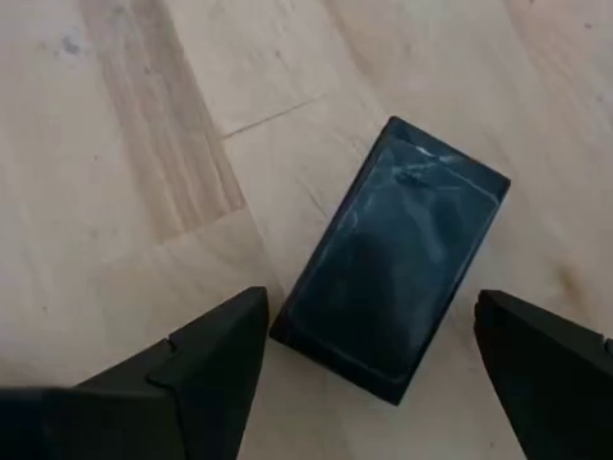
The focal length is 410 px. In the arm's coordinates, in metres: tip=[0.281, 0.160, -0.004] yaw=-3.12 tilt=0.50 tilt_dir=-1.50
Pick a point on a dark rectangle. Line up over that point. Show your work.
Dark rectangle: at (393, 256)
Going straight down, the gripper lands at: (368, 302)
Offset right in the picture ≈ 0.004 m
Offset up in the picture ≈ 0.011 m
Picture right, in the arm's axes = (cos(yaw), sin(yaw)) = (cos(-3.12), sin(-3.12)) = (-1.000, -0.022)
Picture up, in the arm's axes = (-sin(yaw), cos(yaw)) = (0.022, -1.000)
Move = offset right * picture right + offset up * picture up = 0.004 * (-1.000, -0.022) + 0.011 * (0.022, -1.000) = (-0.004, -0.011) m
Goal = tip + move = (0.281, 0.160) + (-0.004, -0.011) = (0.277, 0.149) m
Distance to move = sqrt((-0.004)^2 + (-0.011)^2) = 0.012 m
Lined up before the move (within 0.02 m)? 0.012 < 0.02, so yes
